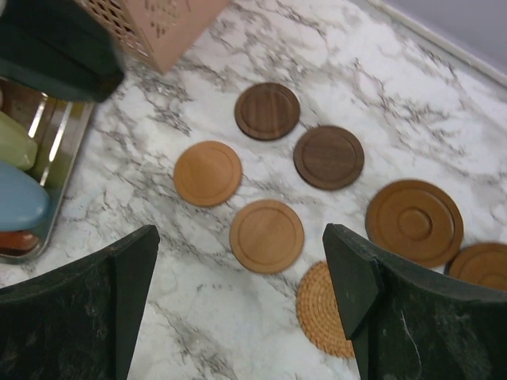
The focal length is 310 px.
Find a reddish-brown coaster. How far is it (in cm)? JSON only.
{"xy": [414, 221], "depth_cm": 36.9}
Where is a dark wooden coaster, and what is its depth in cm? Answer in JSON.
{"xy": [266, 112], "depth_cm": 42.5}
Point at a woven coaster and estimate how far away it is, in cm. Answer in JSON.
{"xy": [315, 302], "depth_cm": 35.2}
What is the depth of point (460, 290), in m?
0.07
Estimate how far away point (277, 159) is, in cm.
41.0
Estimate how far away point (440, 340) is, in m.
0.06
